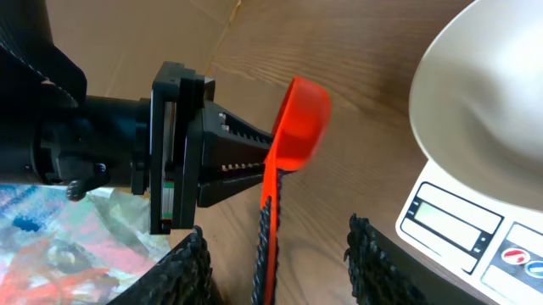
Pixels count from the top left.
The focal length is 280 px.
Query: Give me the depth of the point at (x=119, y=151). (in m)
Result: 0.15 m.
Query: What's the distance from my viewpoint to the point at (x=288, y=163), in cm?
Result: 17 cm.
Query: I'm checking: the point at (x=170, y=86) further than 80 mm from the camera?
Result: Yes.
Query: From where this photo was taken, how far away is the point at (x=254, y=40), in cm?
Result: 67 cm.
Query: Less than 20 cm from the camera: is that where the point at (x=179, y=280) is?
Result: Yes.
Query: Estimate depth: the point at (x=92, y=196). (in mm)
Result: 820 mm.
